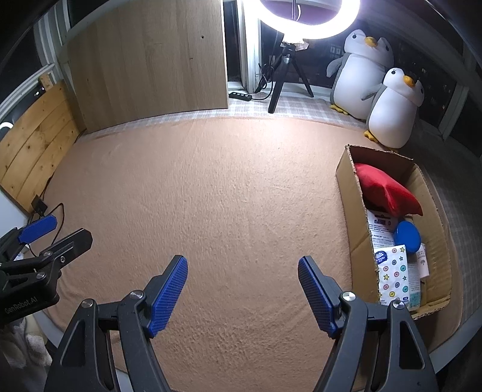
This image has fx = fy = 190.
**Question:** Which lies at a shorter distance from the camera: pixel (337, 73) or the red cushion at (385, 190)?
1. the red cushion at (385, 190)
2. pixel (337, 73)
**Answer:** 1. the red cushion at (385, 190)

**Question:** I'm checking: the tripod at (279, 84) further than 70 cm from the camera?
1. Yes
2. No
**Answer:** 2. No

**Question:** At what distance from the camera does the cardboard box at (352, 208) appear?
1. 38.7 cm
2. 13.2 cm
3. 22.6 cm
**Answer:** 3. 22.6 cm

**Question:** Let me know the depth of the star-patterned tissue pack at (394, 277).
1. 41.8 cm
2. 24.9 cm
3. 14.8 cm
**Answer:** 3. 14.8 cm

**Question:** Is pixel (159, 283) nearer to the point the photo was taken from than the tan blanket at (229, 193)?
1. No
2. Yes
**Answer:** 2. Yes

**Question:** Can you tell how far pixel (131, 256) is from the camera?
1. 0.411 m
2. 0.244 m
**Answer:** 2. 0.244 m

